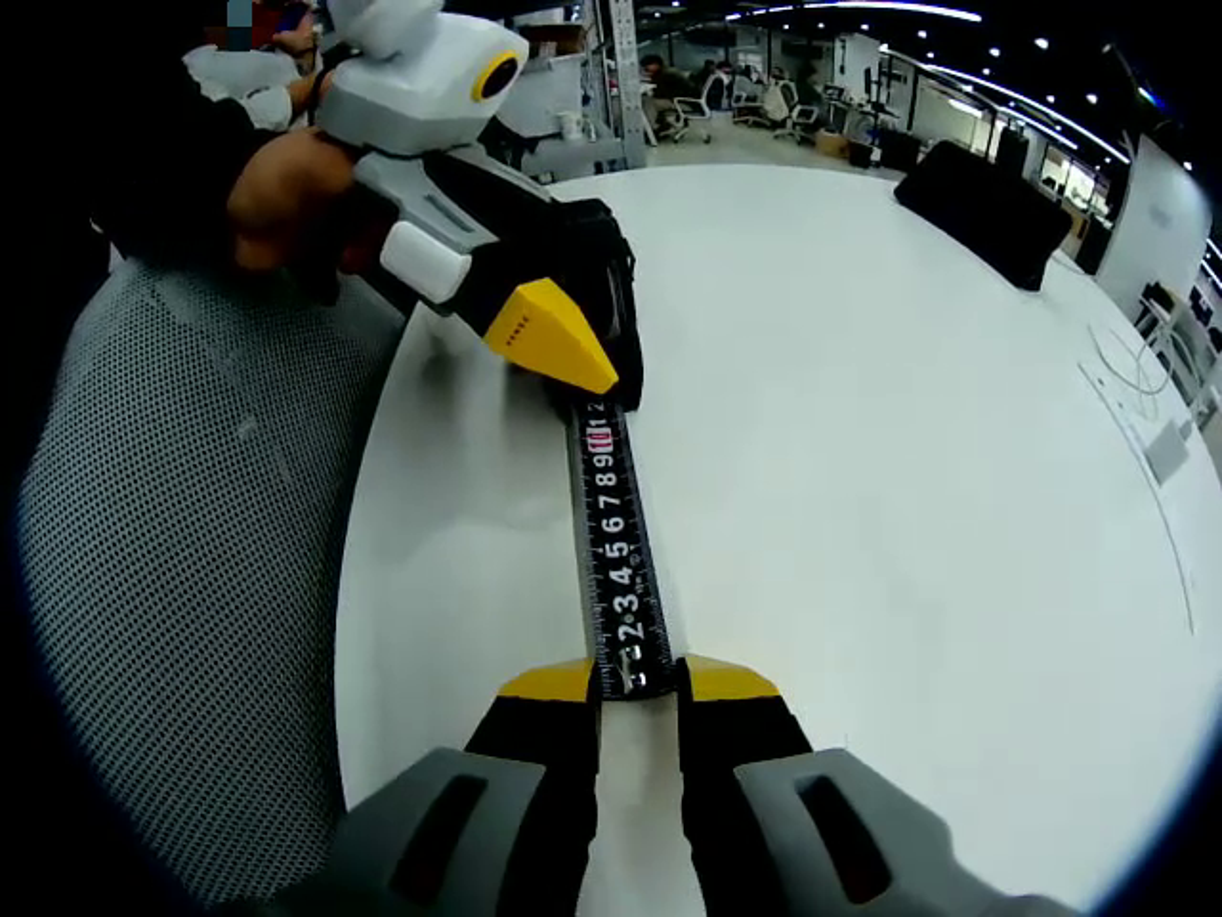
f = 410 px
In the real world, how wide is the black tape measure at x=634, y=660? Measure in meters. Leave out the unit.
0.023
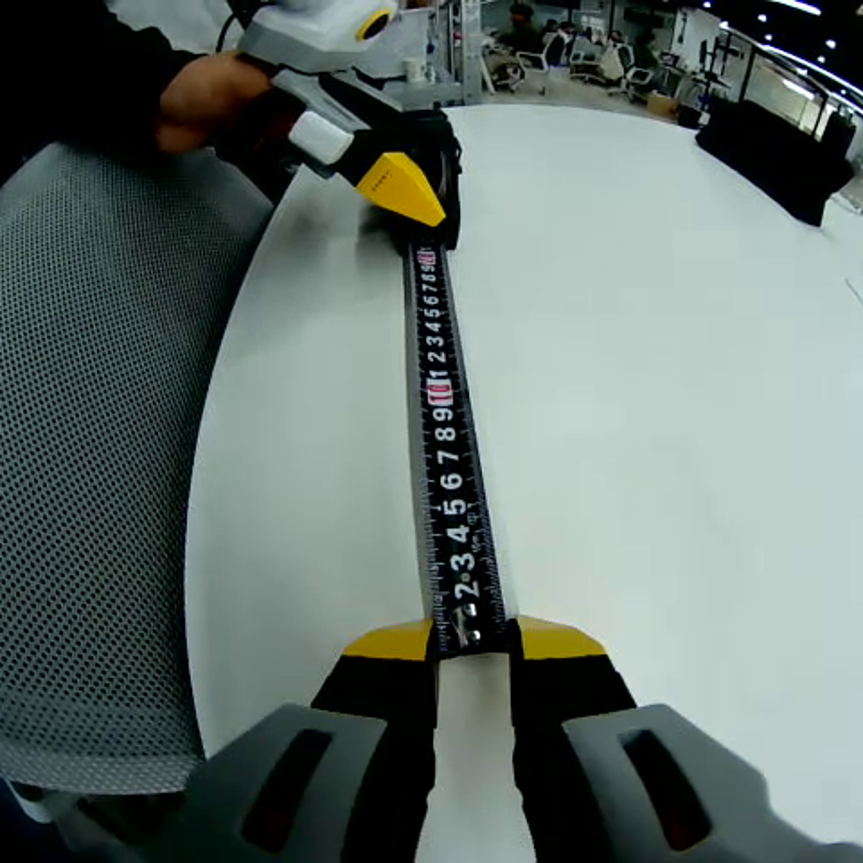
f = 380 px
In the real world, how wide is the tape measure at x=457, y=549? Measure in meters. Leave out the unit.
0.023
